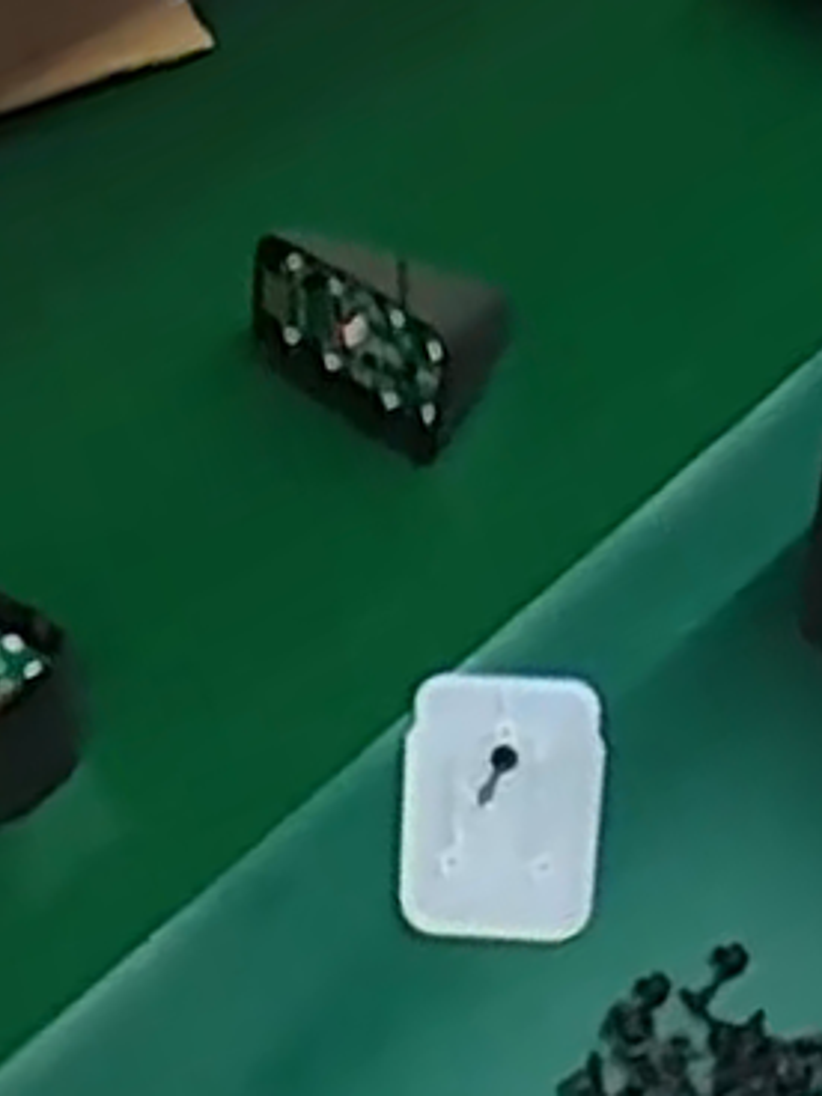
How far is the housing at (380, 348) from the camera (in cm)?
56.5
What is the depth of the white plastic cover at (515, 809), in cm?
47.5
